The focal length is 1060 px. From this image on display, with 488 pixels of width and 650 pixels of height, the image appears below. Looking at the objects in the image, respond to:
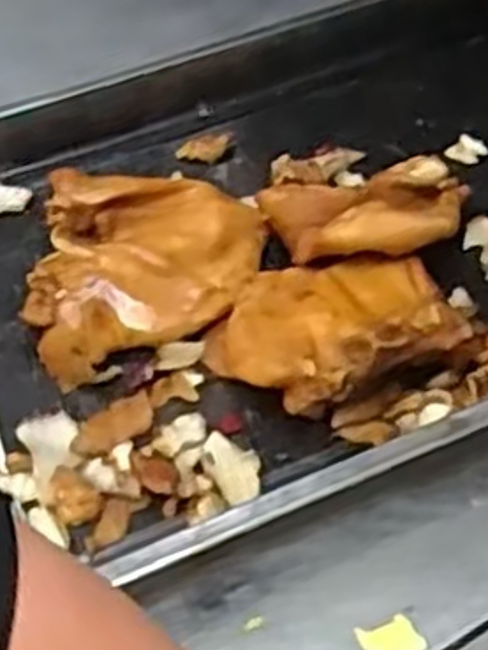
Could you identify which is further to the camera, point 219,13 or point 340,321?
point 219,13

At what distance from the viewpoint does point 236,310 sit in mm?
706

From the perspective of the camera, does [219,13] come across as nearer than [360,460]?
No

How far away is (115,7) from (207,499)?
1.691ft

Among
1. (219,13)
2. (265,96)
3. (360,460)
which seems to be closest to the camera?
(360,460)

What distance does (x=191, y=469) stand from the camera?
0.652 m

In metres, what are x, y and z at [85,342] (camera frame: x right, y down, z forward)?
(-0.104, 0.011, 0.704)

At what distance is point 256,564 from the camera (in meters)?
0.621

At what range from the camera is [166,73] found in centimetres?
84.8

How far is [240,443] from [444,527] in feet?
0.429

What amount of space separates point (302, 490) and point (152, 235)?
0.228 metres

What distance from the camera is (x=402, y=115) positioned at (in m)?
0.860

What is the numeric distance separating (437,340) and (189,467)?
0.546 feet

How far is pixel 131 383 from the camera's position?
0.695 meters

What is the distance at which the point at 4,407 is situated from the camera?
0.700m

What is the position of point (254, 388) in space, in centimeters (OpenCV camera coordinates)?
(0.7, 3.9, 67.5)

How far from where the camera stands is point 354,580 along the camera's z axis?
2.008 ft

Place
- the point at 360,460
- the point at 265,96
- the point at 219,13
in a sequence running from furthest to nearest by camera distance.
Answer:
the point at 219,13 → the point at 265,96 → the point at 360,460

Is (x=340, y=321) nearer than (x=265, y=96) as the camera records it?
Yes

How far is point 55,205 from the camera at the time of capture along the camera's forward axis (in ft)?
2.371

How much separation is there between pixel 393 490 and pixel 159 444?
141 millimetres

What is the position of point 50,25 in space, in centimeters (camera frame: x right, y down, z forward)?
(-17.8, -27.3, 94.7)

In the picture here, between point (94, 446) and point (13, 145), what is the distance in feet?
0.908
